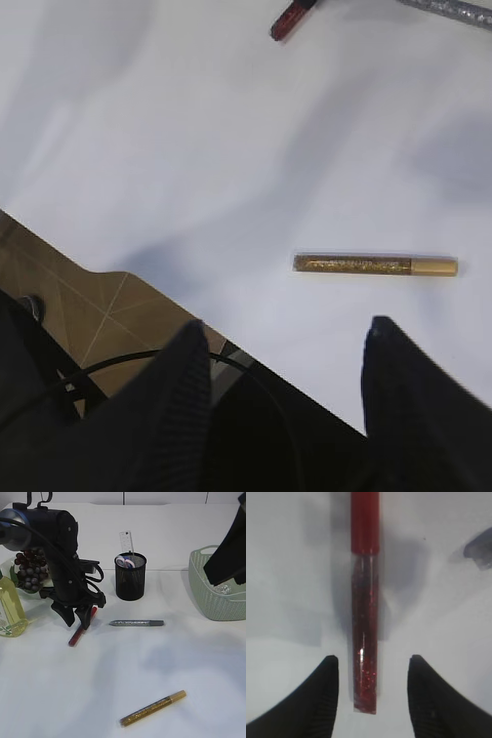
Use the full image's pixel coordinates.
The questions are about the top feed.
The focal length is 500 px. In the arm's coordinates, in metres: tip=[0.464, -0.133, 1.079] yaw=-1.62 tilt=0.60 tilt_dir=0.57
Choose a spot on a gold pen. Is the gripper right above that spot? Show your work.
Gold pen: pixel (375, 265)
Going straight down, the gripper lands at: (412, 275)
Gap right in the image: about -0.028 m
Gap up in the image: about 0.008 m
Image right, in the arm's axes = (cos(yaw), sin(yaw)) = (cos(-1.62), sin(-1.62)) = (-0.049, -0.999)
Image up, in the arm's axes = (-sin(yaw), cos(yaw)) = (0.999, -0.049)
Move = gap right * image right + gap up * image up = -0.028 * (-0.049, -0.999) + 0.008 * (0.999, -0.049) = (0.009, 0.028) m
Goal = tip + move = (0.464, -0.133) + (0.009, 0.028) = (0.473, -0.105) m
Length of the move = sqrt(0.009^2 + 0.028^2) = 0.029 m
Lined up (within 0.02 m)? 0.029 >= 0.02, so no
